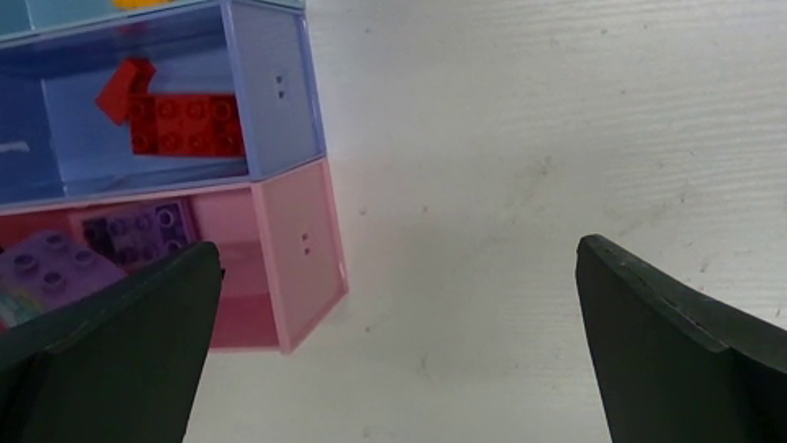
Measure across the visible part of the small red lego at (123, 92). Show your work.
Actual size ≈ 3.6 cm
Edge pixels: (107, 116), (146, 59)
Size in the image = √((146 − 107)² + (116 − 59)²) = 69 px
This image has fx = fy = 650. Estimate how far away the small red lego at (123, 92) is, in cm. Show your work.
Depth = focal length × actual size / size in the image = 650 × 3.6 / 69 = 33.9 cm
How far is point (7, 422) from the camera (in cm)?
7.3
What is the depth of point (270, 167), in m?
0.269
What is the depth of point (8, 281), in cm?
27.1
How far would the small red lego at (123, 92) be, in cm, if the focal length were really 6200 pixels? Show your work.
Depth = focal length × actual size / size in the image = 6200 × 3.6 / 69 = 323.5 cm
